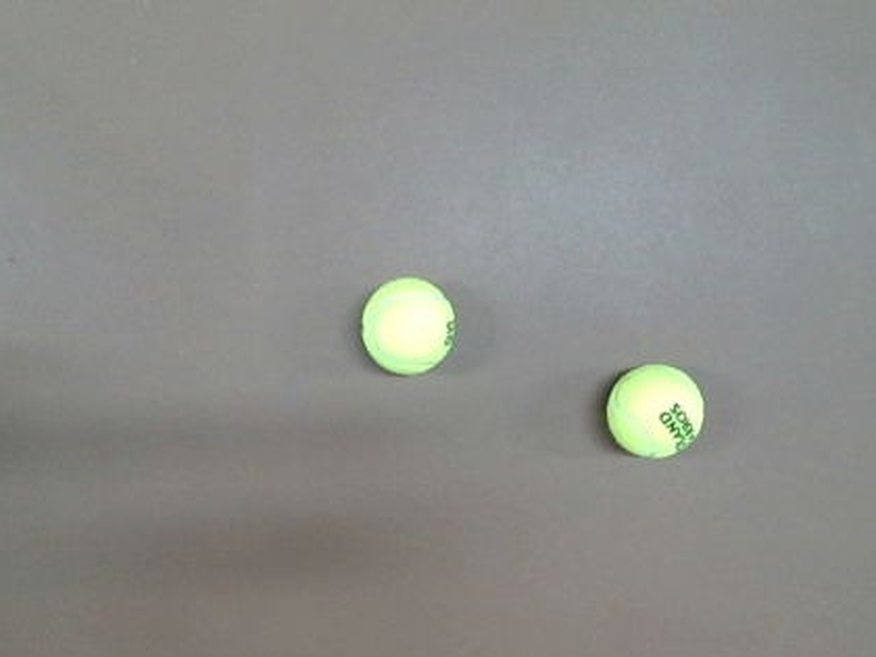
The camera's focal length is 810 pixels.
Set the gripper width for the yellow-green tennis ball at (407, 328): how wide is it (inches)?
2.6
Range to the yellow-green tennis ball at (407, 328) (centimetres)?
56.2
